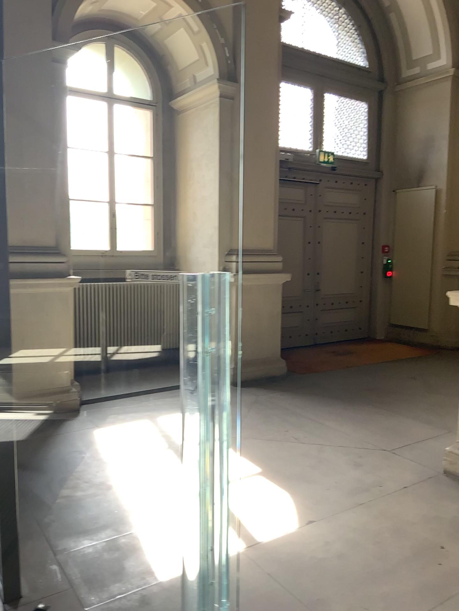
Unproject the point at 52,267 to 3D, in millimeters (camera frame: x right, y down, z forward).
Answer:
(-1623, -291, 4699)

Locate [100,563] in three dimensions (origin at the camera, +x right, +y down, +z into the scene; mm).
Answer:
(-646, 1335, 2568)

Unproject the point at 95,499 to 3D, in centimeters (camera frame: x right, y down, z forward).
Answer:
(-84, 127, 322)

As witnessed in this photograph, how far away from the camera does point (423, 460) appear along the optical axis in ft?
12.7

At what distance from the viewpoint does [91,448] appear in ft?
12.9

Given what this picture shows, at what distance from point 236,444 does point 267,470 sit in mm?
509

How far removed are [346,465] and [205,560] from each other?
2398 mm

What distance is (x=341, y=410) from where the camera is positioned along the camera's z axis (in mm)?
4992

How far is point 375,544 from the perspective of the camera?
9.06 ft

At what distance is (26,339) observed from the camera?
4.72 meters

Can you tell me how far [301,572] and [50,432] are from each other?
2586mm

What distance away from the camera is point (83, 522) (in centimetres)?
295

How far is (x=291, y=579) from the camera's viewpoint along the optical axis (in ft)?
8.07

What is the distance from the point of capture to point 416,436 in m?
4.34

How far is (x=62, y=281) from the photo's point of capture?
15.6ft

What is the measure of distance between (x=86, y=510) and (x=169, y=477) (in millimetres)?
642
